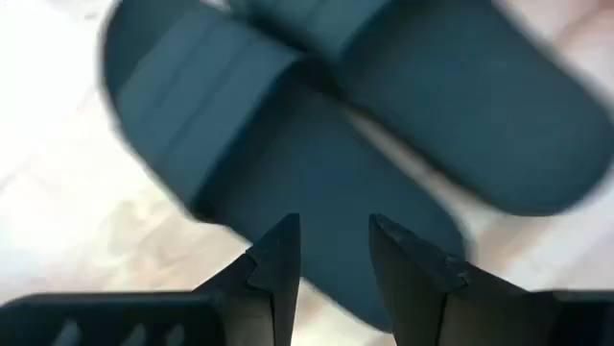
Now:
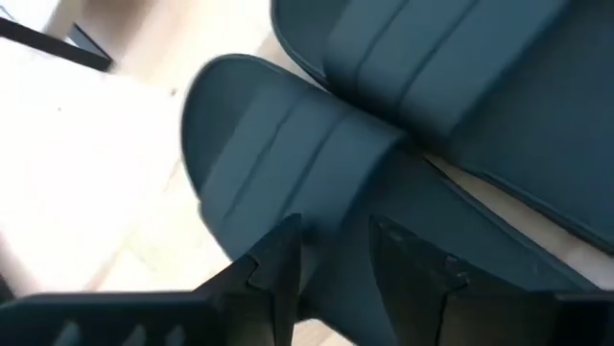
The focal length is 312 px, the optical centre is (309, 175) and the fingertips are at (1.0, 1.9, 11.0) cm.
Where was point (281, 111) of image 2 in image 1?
[198, 35]
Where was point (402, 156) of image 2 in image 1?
[304, 85]
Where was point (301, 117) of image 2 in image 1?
[217, 39]
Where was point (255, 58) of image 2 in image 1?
out of view
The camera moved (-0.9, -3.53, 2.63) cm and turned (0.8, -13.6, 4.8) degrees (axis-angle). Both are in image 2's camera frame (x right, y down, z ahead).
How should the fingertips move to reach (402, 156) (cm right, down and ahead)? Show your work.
Same point in image 1: (304, 85)
Lens distortion: small
With the camera's turn undone = (304, 85) rotated by (-0.8, 13.6, -4.8) degrees = (371, 85)
Disparity in y = 85 − 156 = -71 px
Pixels from centre = 85 − 175 = -90 px
Depth = (focal length × move down − pixels from centre × move ahead) / disparity = (312 × (-3.53) − (-90) × 2.63) / (-71) = (-1101.36 − (-236.7)) / (-71) = -864.66 / (-71) = 12.2 cm
Right of the camera = (x − centre x) × depth / focal length = (402 − 309) × 12.2 / 312 = 3.6 cm
Down from the camera = (y − centre y) × depth / focal length = (156 − 175) × 12.2 / 312 = -0.7 cm
From the fingertips = (right, down, depth) − fingertips = (3.6, -0.7, 12.2) − (1.0, 1.9, 11.0) = (2.6, -2.6, 1.2) cm
Would closing now pinch that exact spot? no
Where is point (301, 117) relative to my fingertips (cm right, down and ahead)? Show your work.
Same point in image 1: (217, 39)
Lens distortion: small
With the camera's turn undone = (217, 39) rotated by (-0.8, 13.6, -4.8) degrees = (284, 55)
Disparity in y = 55 − 117 = -62 px
Pixels from centre = 55 − 175 = -120 px
Depth = (focal length × move down − pixels from centre × move ahead) / disparity = (312 × (-3.53) − (-120) × 2.63) / (-62) = (-1101.36 − (-315.6)) / (-62) = -785.76 / (-62) = 12.7 cm
Right of the camera = (x − centre x) × depth / focal length = (301 − 309) × 12.7 / 312 = -0.3 cm
Down from the camera = (y − centre y) × depth / focal length = (117 − 175) × 12.7 / 312 = -2.4 cm
From the fingertips = (right, down, depth) − fingertips = (-0.3, -2.4, 12.7) − (1.0, 1.9, 11.0) = (-1.3, -4.3, 1.7) cm
Would closing now pinch that exact spot? no
